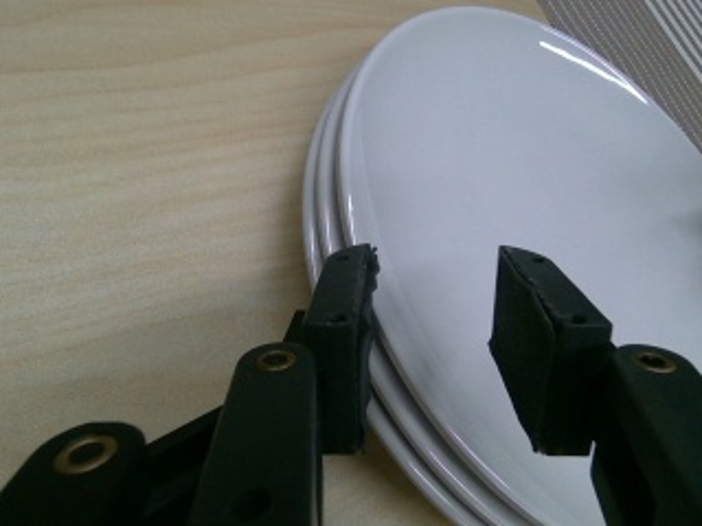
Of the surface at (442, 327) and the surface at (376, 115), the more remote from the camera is the surface at (376, 115).
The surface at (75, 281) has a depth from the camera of 4.7 inches.
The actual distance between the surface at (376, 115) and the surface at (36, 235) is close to 4.1 inches.
